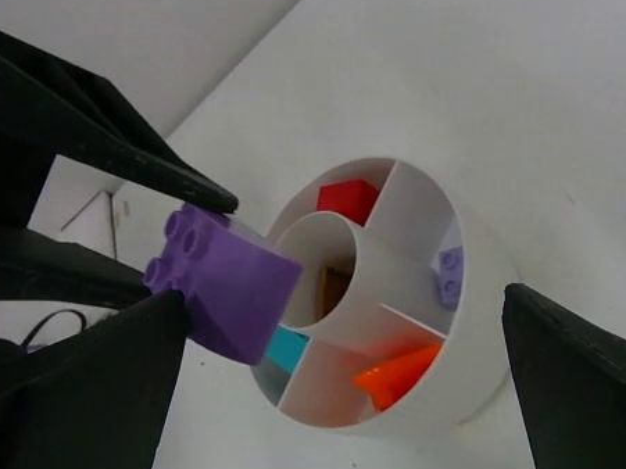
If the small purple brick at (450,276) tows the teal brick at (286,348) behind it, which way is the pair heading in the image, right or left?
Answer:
right
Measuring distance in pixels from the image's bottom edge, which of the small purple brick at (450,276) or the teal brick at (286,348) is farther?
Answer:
the small purple brick
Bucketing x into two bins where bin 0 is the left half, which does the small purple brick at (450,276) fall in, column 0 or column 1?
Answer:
column 1
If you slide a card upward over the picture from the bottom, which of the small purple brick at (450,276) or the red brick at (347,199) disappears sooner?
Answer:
the small purple brick
